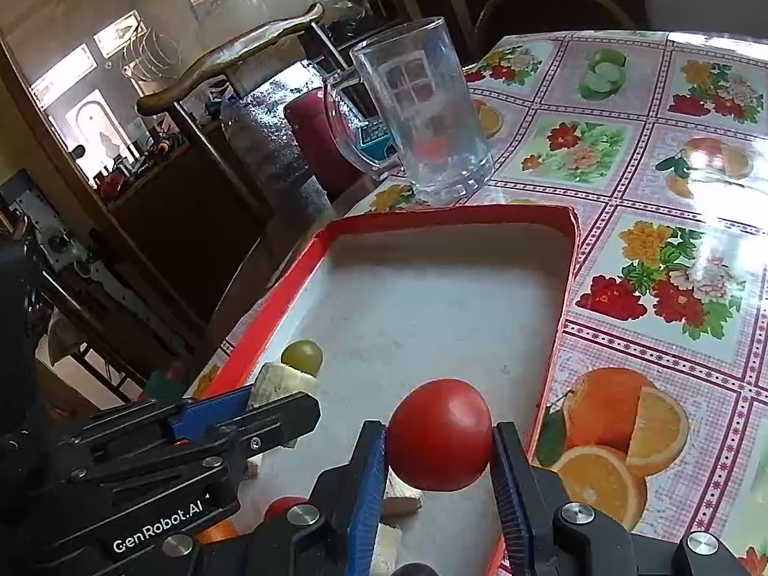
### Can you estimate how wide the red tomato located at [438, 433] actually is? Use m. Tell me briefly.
Roughly 0.029 meters.

